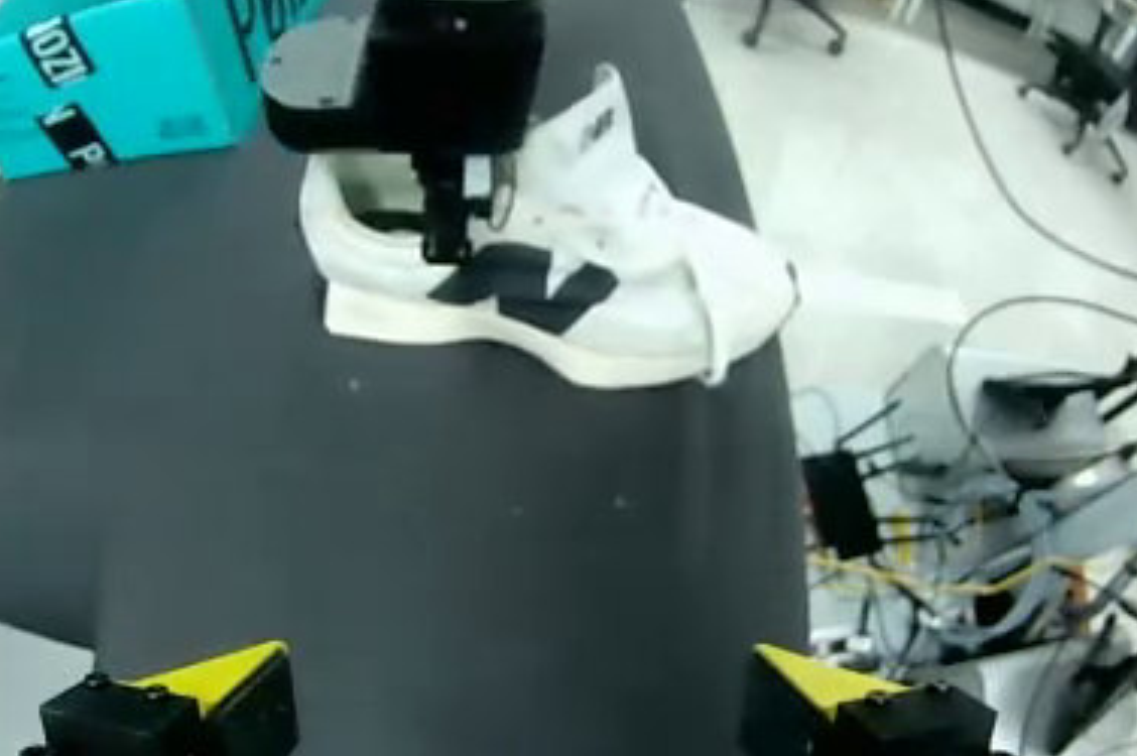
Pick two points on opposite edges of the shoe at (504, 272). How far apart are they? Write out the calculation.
True size ≈ 23.7 cm
Edges: (326, 327), (705, 212)
Size in the image = √((705 − 326)² + (327 − 212)²) = 396 px
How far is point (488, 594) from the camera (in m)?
0.316
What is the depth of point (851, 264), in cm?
144.6
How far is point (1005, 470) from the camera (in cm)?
86.2
